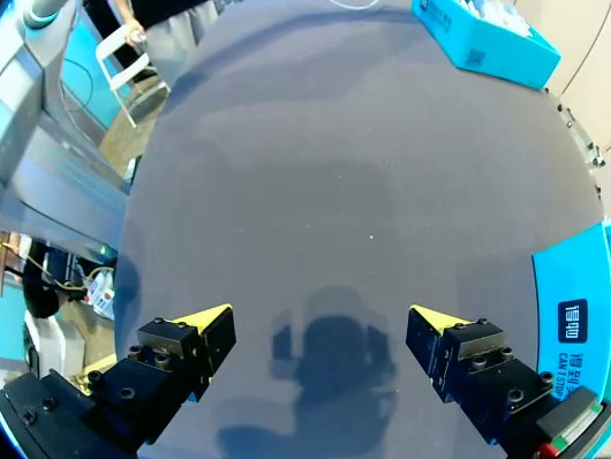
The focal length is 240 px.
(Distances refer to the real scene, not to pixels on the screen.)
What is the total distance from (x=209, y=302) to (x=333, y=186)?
0.712 ft

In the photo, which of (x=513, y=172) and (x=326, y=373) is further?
(x=513, y=172)

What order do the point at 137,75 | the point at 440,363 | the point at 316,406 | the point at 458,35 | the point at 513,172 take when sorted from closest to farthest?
the point at 440,363, the point at 316,406, the point at 513,172, the point at 458,35, the point at 137,75

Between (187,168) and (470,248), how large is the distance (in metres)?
0.427

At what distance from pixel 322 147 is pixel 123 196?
66.7cm

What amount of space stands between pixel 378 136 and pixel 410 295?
22.3cm

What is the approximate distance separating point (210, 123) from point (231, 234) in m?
0.214

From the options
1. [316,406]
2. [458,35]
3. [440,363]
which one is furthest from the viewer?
[458,35]

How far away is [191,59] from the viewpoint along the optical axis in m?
0.476

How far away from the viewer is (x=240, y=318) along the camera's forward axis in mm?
269

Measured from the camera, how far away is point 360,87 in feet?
1.179

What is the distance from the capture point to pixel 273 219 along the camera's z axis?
0.302 meters

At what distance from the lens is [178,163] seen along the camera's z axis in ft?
1.168

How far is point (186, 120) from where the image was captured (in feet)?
1.274

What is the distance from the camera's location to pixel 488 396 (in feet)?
0.127

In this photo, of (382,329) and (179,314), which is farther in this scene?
(179,314)

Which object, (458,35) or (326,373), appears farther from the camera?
(458,35)

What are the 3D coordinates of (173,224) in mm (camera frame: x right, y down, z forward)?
(-195, -6, 320)

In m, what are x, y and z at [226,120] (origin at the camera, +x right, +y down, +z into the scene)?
(-0.137, -0.184, 0.370)

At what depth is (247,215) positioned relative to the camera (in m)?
0.309

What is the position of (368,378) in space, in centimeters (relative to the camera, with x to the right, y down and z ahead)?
(6.8, 16.9, 23.0)

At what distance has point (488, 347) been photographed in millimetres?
60

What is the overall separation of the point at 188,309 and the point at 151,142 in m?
0.328
